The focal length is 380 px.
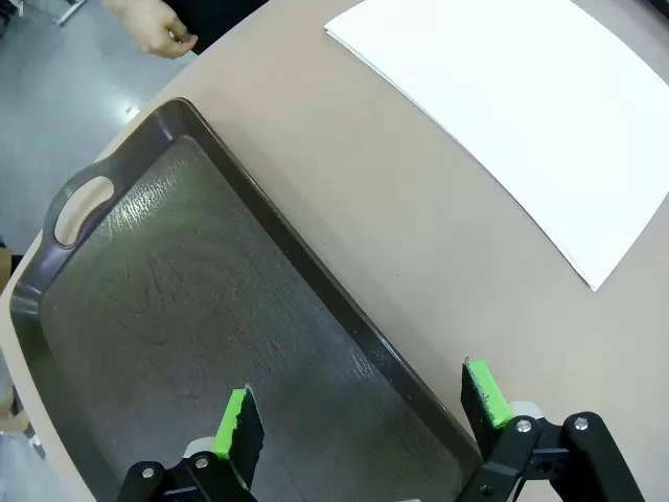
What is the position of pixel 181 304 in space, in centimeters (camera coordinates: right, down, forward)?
(-11.2, 3.7, 26.1)

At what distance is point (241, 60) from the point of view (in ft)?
0.96

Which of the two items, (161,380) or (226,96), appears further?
(226,96)

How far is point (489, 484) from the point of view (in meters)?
0.07

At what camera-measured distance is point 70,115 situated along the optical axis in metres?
1.53

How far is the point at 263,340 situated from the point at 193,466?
16.0 cm

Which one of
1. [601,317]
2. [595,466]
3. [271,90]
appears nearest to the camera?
[595,466]

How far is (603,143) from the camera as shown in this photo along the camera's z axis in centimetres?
22.8

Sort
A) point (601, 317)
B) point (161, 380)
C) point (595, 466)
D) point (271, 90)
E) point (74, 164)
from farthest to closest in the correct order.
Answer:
point (74, 164) > point (271, 90) > point (161, 380) > point (601, 317) > point (595, 466)

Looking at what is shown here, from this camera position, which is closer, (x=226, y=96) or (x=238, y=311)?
(x=238, y=311)

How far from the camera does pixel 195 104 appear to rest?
0.29m

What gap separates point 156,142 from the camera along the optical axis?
288mm

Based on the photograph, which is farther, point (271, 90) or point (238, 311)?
point (271, 90)

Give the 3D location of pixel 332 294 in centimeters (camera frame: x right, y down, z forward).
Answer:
(0.0, 2.5, 23.5)

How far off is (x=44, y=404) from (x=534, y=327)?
400 mm

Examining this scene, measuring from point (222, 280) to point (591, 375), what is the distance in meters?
0.27

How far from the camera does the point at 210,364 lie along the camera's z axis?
0.25 meters

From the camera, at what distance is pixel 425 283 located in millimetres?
239

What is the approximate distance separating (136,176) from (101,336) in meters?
0.14

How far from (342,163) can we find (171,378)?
20.1 centimetres

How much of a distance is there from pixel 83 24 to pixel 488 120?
2.60 metres

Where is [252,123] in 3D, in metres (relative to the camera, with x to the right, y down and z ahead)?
(-0.063, -0.103, 0.281)

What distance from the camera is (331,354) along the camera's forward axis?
0.24m
